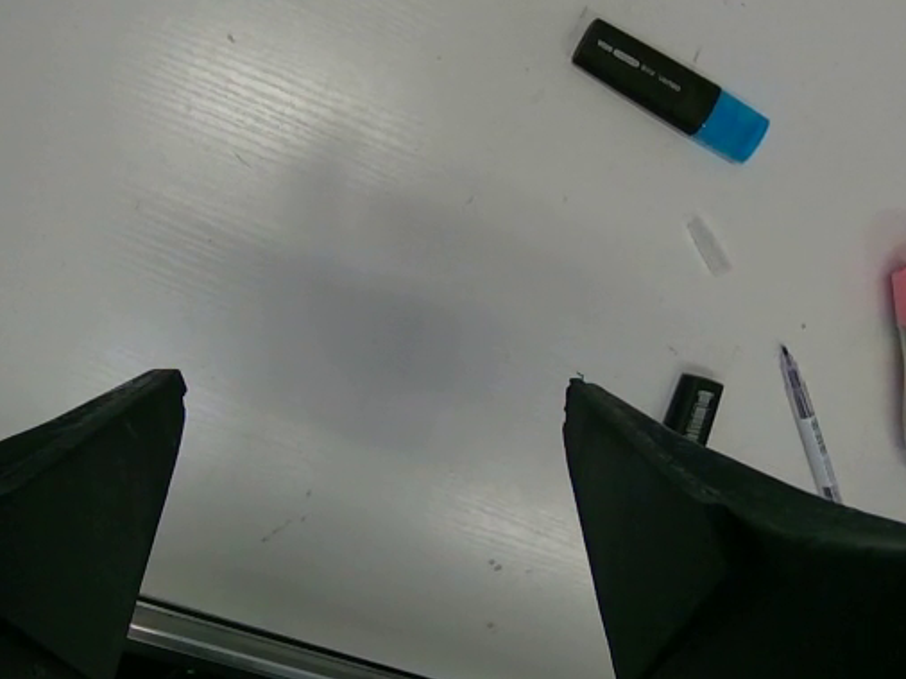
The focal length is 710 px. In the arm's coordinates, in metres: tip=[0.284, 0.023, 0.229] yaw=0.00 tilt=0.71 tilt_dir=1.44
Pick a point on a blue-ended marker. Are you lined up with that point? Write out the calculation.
Blue-ended marker: at (658, 83)
Going straight down, the gripper lands at: (338, 270)
Offset right in the image ≈ 0.156 m
Offset up in the image ≈ 0.095 m
Image right, in the arm's axes = (cos(yaw), sin(yaw)) = (cos(0.00), sin(0.00)) = (1.000, 0.000)
Image up, in the arm's axes = (-sin(yaw), cos(yaw)) = (0.000, 1.000)
Move = offset right * image right + offset up * image up = 0.156 * (1.000, 0.000) + 0.095 * (0.000, 1.000) = (0.156, 0.095) m
Goal = tip + move = (0.284, 0.023) + (0.156, 0.095) = (0.440, 0.118) m
Distance to move = sqrt(0.156^2 + 0.095^2) = 0.183 m
Lined up (within 0.02 m)? 0.183 >= 0.02, so no
